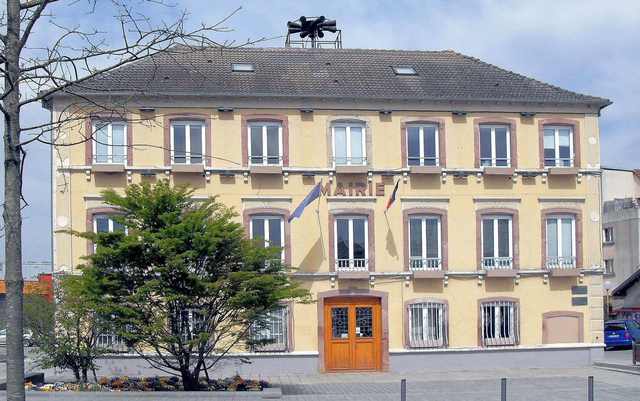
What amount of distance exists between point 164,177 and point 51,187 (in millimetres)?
3747

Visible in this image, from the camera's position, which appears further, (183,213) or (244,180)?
(244,180)

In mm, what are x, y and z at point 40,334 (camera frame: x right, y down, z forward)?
(-6971, 3355, 16625)

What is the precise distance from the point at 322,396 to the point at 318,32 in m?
17.3

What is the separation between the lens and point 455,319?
22.1 meters

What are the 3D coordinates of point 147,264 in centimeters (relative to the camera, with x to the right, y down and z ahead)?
(-411, 154, 1591)

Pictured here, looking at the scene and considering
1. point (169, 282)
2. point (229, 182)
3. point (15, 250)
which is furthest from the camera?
point (229, 182)

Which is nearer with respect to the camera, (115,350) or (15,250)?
(15,250)

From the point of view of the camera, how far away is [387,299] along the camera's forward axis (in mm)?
21797

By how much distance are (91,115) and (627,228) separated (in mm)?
41877

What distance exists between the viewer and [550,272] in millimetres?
22484

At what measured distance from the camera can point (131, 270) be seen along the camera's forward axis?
1609 centimetres

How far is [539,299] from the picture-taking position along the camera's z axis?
2250 centimetres

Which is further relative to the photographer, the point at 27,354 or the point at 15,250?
the point at 27,354

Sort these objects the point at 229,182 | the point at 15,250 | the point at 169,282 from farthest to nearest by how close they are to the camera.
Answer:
the point at 229,182 > the point at 169,282 > the point at 15,250

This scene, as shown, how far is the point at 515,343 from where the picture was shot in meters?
22.2

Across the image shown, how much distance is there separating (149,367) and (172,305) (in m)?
5.32

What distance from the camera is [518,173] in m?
22.7

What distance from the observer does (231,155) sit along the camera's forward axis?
2167cm

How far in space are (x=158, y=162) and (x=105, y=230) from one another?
274cm

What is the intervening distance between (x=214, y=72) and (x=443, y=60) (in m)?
9.04

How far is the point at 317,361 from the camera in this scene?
21391 mm

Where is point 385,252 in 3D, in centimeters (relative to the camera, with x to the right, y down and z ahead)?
(216, 170, 2194)
